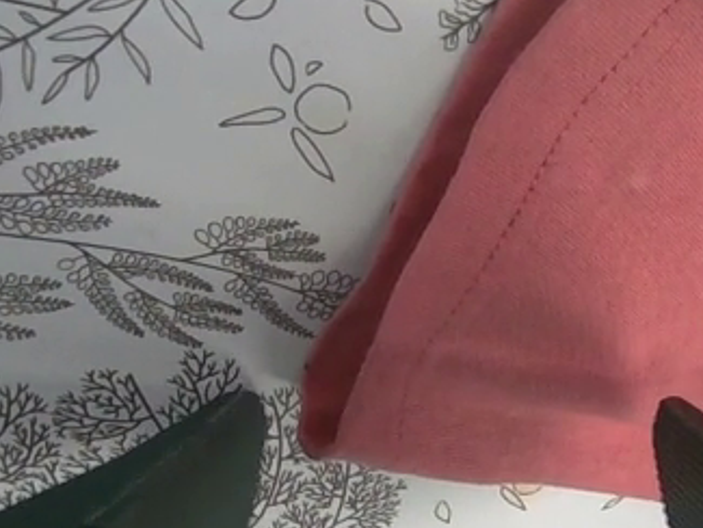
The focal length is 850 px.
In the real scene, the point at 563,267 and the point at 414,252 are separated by 2.9 centimetres, point to point.
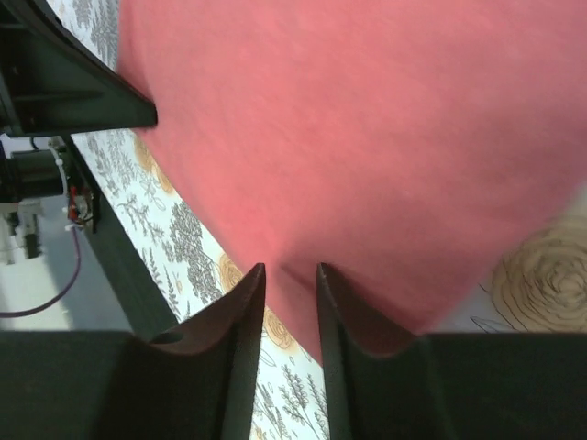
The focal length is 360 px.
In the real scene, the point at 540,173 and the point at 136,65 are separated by 24.4 centimetres, point to point.
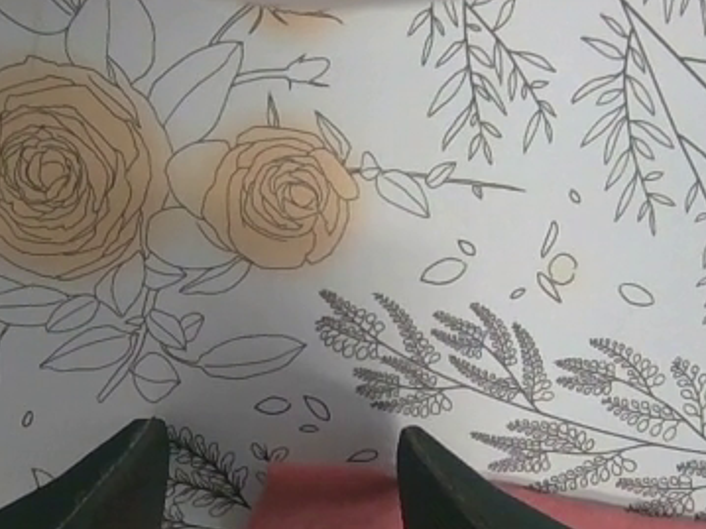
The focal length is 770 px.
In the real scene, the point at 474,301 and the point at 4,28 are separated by 9.8 centimetres, point to point.
